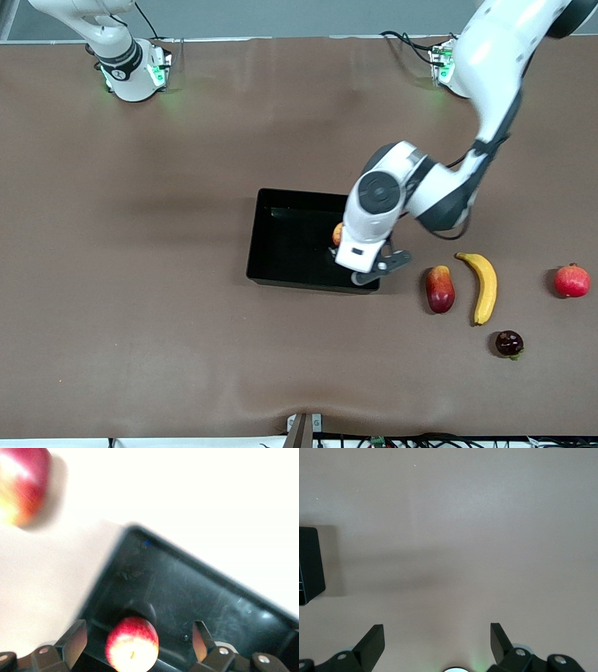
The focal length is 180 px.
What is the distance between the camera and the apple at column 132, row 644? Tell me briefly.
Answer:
About 0.234 metres from the camera.
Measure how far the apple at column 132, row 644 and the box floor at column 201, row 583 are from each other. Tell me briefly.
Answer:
~0.137 metres
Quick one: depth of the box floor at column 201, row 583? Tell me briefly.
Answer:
About 0.288 metres from the camera.
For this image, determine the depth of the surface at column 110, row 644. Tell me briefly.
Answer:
Estimated at 0.242 metres.
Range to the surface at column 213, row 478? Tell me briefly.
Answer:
0.266 metres from the camera.
